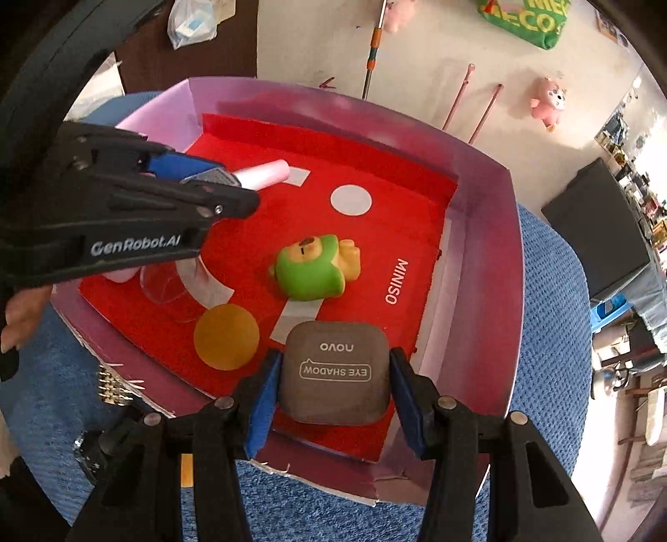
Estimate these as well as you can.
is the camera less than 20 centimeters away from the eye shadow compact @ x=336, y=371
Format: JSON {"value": true}
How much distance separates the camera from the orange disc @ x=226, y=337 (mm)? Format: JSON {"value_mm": 125}
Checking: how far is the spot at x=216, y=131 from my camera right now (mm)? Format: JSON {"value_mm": 200}
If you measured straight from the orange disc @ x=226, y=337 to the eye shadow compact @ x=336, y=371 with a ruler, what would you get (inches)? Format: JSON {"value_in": 2.6}
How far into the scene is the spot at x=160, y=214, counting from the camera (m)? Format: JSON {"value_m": 0.065}
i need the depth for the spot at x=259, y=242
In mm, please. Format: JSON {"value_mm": 169}
